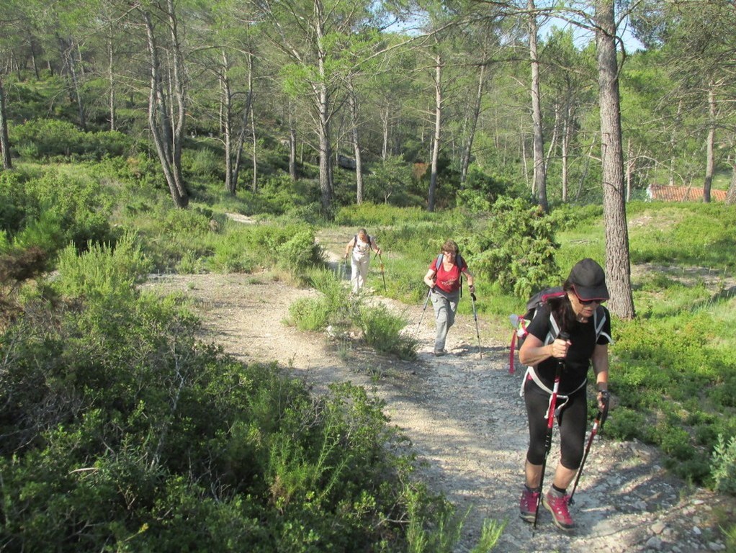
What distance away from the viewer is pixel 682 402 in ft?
18.3

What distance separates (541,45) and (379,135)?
106 ft

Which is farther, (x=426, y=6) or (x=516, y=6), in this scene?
(x=426, y=6)

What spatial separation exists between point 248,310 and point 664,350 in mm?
5854

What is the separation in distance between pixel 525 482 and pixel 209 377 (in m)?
2.53

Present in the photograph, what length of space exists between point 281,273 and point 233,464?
23.5ft

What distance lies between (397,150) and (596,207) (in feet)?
111

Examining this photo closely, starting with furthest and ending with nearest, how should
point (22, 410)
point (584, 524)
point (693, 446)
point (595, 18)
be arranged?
point (595, 18) > point (693, 446) > point (584, 524) > point (22, 410)

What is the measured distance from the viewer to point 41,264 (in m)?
5.64

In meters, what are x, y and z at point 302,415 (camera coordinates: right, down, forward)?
(-0.46, 0.97, 3.58)

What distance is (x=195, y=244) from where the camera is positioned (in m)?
11.5

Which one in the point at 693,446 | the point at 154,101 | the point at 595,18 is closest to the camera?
the point at 693,446

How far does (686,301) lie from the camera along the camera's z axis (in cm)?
916

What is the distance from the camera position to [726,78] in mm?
13227

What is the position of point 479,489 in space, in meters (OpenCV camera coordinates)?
(0.86, 1.66, 3.98)

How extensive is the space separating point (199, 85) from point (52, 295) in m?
28.9

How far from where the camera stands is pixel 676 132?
16.3 meters

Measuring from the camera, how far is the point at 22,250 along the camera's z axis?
5504 millimetres

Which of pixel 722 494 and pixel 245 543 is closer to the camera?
pixel 245 543

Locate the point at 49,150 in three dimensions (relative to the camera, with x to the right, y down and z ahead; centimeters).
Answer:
(-1590, -627, 2561)

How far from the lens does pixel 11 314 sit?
4.73m

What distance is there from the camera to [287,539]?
2.49 m

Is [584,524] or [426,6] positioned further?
[426,6]
